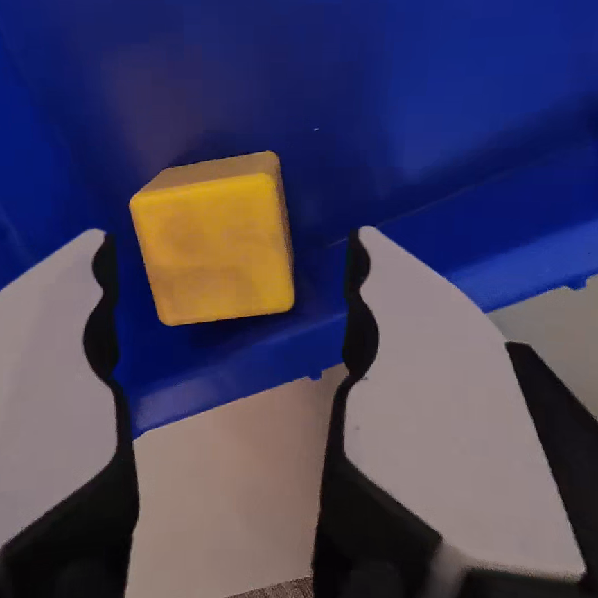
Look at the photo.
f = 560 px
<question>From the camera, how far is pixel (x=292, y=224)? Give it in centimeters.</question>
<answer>roughly 19.7 cm</answer>
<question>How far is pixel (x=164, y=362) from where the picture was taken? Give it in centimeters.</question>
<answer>roughly 17.4 cm</answer>
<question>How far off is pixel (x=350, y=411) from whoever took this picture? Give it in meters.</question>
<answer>roughly 0.081 m</answer>
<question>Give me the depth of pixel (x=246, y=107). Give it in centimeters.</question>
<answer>roughly 18.1 cm</answer>
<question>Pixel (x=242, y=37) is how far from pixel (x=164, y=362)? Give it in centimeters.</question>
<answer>roughly 10.6 cm</answer>
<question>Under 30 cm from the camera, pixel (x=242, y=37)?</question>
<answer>yes</answer>
